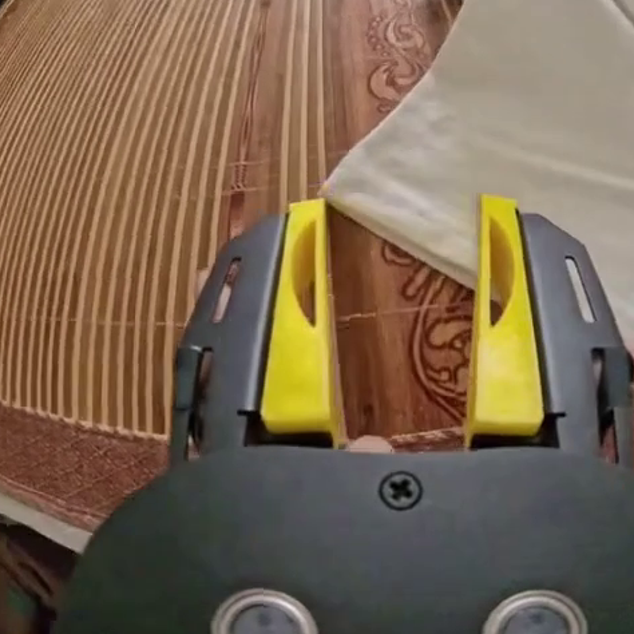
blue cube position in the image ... no blue cube visible
bamboo mat (x, y) ... (151, 113)
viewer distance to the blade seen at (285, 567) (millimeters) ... no blade visible
